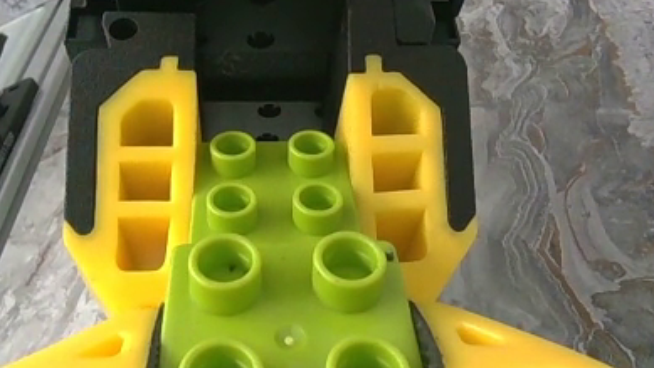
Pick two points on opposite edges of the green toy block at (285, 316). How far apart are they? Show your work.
Physical size ≈ 3.1 cm
Edge pixels: (163, 316), (409, 316)
Size in pixels = 409 - 163 = 246 px
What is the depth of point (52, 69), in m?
0.55
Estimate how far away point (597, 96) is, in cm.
25.4
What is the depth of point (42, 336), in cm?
28.8
